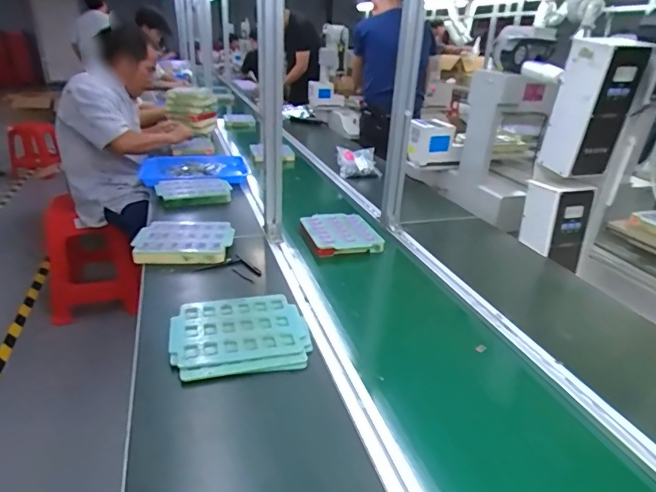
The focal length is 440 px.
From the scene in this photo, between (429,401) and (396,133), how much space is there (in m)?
0.75

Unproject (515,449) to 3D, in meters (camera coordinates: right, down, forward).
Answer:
(0.473, 0.513, 1.115)

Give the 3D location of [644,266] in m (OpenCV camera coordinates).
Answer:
(0.818, 0.053, 1.142)

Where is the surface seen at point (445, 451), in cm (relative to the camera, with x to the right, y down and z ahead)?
(31.7, 55.2, 118.6)

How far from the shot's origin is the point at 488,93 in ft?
4.50

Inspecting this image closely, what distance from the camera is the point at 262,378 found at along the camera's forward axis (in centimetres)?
69.5

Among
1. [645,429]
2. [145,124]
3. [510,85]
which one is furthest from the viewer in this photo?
[145,124]

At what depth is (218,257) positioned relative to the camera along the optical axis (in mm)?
1008

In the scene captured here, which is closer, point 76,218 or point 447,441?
point 447,441

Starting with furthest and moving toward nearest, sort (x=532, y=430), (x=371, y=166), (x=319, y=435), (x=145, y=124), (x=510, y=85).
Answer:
(x=145, y=124) → (x=371, y=166) → (x=510, y=85) → (x=532, y=430) → (x=319, y=435)

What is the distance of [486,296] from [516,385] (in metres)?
0.25

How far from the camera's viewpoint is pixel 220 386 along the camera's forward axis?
2.222 ft

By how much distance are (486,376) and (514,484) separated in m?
0.26

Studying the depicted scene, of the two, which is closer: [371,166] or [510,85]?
[510,85]

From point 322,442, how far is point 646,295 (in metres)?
0.97

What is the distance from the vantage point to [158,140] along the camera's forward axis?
1.80 metres

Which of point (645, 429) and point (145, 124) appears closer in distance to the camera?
point (645, 429)

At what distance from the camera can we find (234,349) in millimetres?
733

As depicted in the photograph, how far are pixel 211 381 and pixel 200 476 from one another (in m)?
0.14

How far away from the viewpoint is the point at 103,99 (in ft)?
5.24

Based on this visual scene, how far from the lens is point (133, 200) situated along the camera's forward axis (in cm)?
175.1

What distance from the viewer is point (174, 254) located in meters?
1.00

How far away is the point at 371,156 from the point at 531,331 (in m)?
0.93
